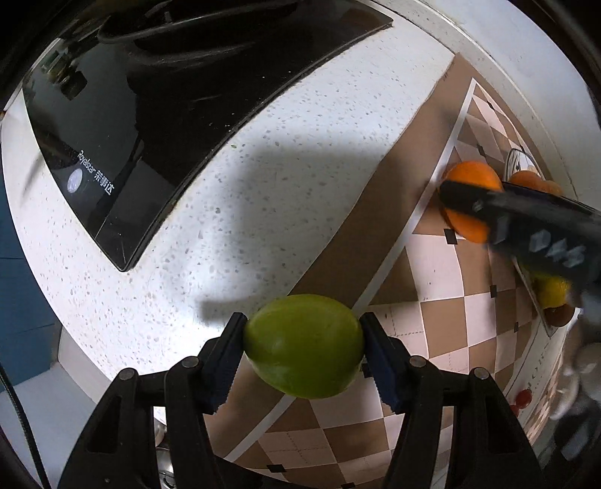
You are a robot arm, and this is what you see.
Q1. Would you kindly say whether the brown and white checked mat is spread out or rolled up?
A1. The checked mat is spread out flat on the counter.

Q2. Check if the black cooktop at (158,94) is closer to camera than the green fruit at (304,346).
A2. No.

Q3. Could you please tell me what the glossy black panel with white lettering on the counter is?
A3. A cooktop

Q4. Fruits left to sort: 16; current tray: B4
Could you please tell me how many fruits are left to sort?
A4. 16 fruits

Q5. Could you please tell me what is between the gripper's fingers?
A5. A green, rounded fruit

